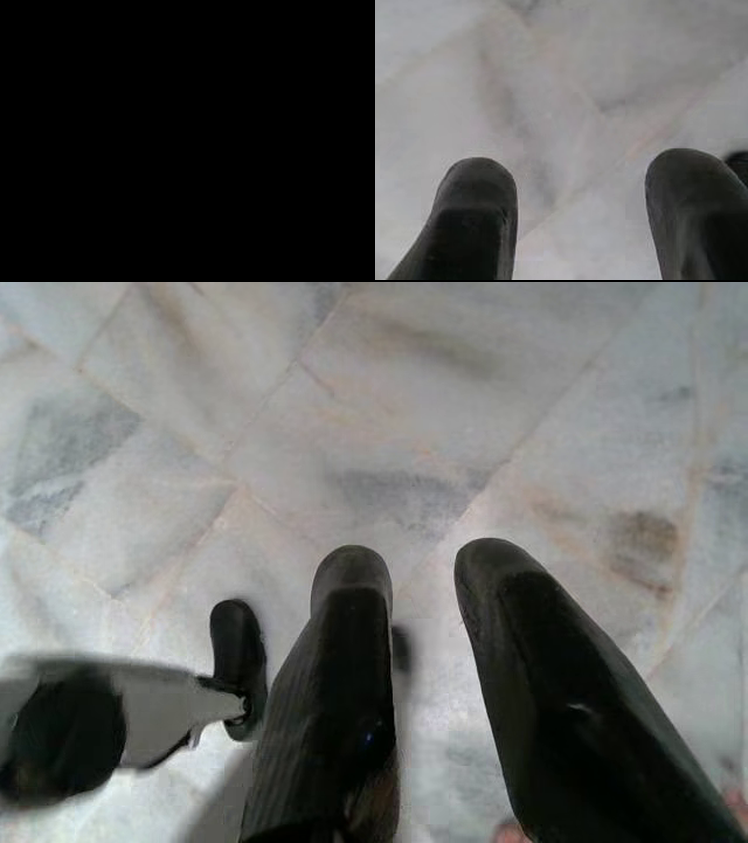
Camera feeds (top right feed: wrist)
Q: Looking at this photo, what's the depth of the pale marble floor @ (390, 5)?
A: 680 mm.
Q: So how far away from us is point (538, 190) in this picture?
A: 670 mm.
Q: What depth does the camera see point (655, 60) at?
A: 651 mm.
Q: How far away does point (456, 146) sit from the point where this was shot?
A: 678 mm.
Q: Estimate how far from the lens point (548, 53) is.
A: 662 mm.
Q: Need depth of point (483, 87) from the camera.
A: 671 mm.
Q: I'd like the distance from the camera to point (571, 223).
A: 667 mm.
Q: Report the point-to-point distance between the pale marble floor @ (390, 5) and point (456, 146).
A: 203 mm.
